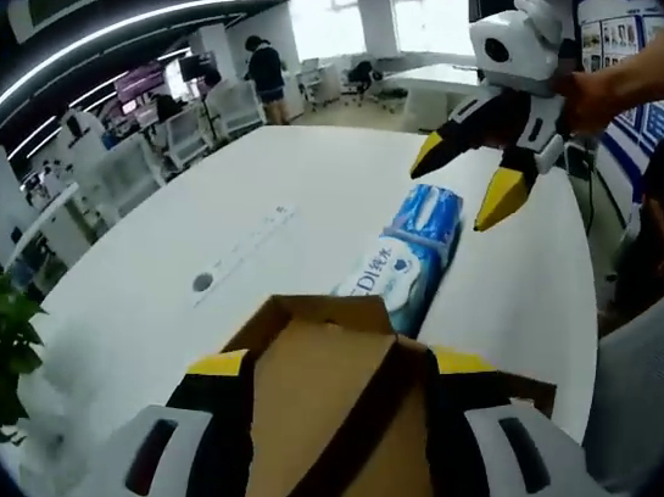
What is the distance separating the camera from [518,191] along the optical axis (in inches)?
5.39

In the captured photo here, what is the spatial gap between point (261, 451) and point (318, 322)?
148 millimetres

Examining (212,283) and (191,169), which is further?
(191,169)

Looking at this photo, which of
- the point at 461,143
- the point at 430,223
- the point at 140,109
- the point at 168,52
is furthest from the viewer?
the point at 168,52

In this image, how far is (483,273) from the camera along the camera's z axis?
326 mm

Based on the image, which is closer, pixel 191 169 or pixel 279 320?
pixel 279 320

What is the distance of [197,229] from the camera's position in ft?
1.707

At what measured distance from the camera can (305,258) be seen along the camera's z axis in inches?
15.98

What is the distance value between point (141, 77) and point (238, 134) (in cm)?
150.5

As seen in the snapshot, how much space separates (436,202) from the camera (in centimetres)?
36.1

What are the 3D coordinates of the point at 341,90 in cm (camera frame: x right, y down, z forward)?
(17.8, -286.0, 407.4)

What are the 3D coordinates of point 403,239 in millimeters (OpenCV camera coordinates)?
(92, -12, 323)

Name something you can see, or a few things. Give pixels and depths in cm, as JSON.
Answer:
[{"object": "lid", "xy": [333, 422], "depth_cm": 15.7}, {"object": "blue tissue pack", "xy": [429, 211], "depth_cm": 35.0}]

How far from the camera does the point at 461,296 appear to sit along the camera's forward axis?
30.9cm

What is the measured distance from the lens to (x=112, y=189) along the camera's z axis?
1317 mm

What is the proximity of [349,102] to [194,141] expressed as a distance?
291.9 cm

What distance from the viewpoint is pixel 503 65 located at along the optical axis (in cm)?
13.1

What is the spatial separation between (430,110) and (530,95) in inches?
94.86
